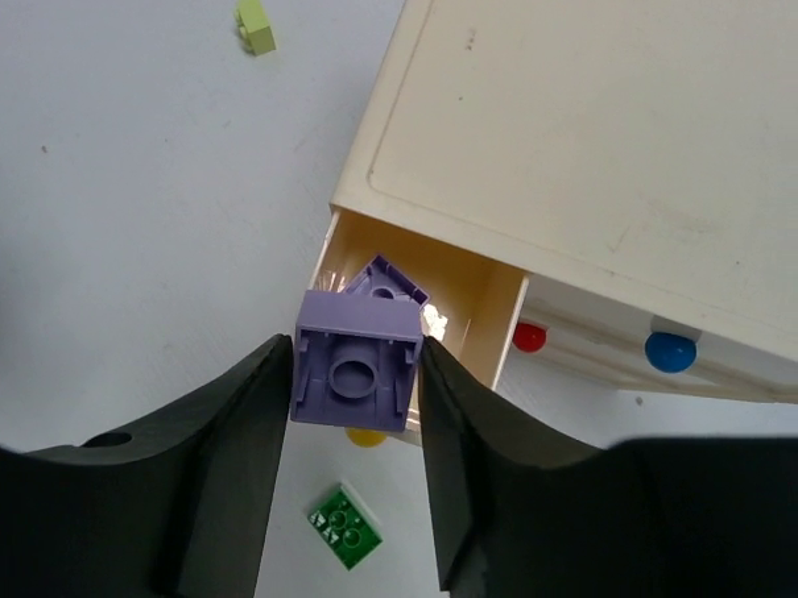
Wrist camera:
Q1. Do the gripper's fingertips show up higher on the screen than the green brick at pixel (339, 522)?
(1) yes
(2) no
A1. (1) yes

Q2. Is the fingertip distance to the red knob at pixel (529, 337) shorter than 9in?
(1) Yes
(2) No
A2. (1) Yes

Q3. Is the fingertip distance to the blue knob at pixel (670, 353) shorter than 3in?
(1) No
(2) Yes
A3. (1) No

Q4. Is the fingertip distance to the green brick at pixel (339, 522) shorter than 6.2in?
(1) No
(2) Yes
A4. (1) No

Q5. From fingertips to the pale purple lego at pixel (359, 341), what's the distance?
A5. 0.2in.

